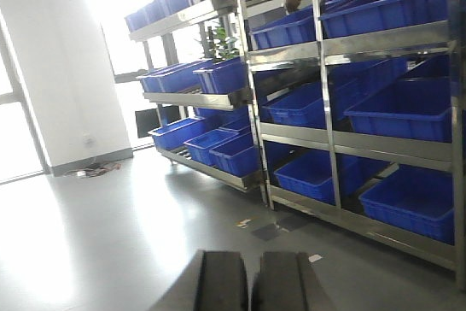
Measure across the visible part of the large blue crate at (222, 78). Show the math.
Actual size: about 20.4 cm
Opposite edges: (218, 63), (226, 93)
Size in pixels = sqrt((226 - 218)^2 + (93 - 63)^2) = 31 px
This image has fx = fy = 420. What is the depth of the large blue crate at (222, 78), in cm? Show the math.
Depth = focal length * actual size / size in pixels = 420 * 20.4 / 31 = 276.4 cm
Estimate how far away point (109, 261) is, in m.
2.377
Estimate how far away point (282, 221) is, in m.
2.508
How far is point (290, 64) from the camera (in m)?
2.120
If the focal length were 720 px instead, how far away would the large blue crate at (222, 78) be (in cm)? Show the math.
Depth = focal length * actual size / size in pixels = 720 * 20.4 / 31 = 473.8 cm
